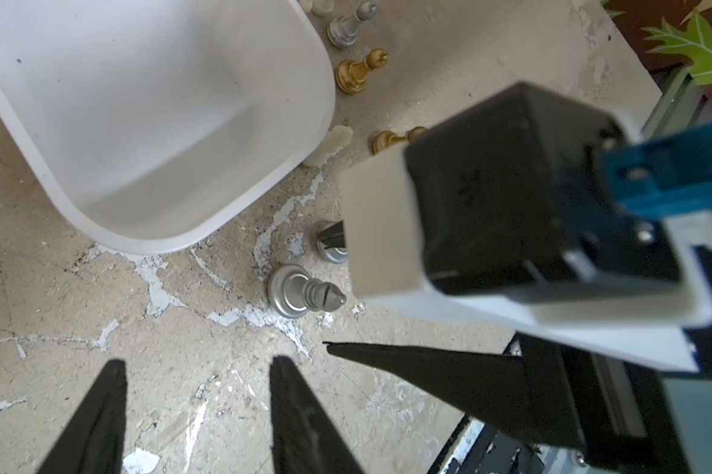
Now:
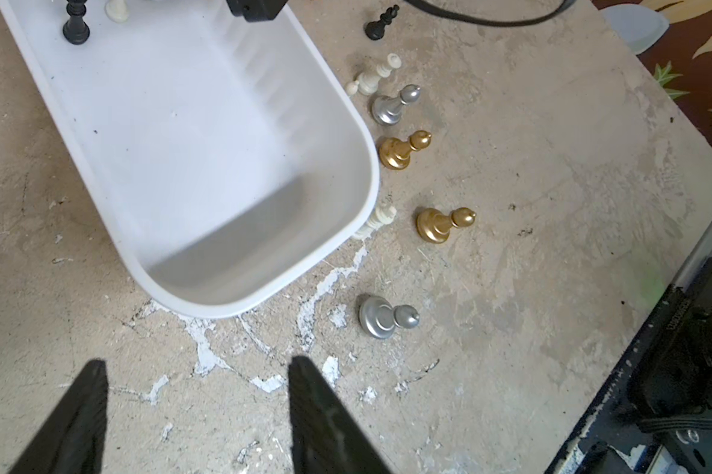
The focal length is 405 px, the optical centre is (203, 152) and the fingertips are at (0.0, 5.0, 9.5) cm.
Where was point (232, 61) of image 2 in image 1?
out of view
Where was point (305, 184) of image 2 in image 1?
[258, 111]
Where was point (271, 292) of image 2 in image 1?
[224, 219]
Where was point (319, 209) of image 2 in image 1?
[274, 132]
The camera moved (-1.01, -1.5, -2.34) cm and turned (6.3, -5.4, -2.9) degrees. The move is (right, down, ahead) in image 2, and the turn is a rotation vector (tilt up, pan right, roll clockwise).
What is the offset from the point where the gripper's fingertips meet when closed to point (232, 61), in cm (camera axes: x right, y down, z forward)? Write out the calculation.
Match in image 1: out of view, so can't triangulate
Estimated depth ≈ 31.3 cm
Right of the camera ≈ 2.3 cm
Down from the camera ≈ -6.6 cm
From the fingertips = (right, down, depth) - fingertips = (2.3, -6.6, 31.3) - (0.0, 5.0, 9.5) = (2.3, -11.6, 21.8) cm
Between the fingers? no
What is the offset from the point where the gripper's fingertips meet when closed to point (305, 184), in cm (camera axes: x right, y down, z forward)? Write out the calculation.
Match in image 1: (258, 111)
Lens distortion: small, but non-square pixels can throw off triangulation
Estimated depth ≈ 28.9 cm
Right of the camera = (x - centre x) × depth / focal length = (305 - 203) × 28.9 / 405 = 7.3 cm
Down from the camera = (y - centre y) × depth / focal length = (184 - 152) × 28.9 / 405 = 2.3 cm
From the fingertips = (right, down, depth) - fingertips = (7.3, 2.3, 28.9) - (0.0, 5.0, 9.5) = (7.3, -2.7, 19.4) cm
Between the fingers? no
